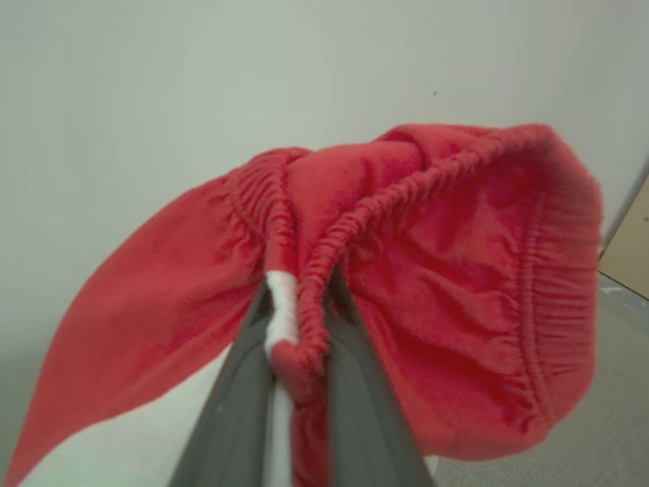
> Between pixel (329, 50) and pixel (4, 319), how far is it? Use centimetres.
50.3 cm
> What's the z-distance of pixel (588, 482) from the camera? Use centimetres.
30.6 cm
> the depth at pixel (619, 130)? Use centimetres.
88.7 cm
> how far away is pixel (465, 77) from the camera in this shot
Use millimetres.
589 mm
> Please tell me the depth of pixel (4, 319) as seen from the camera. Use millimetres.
404 mm
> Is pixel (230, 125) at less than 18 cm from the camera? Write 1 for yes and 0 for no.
0
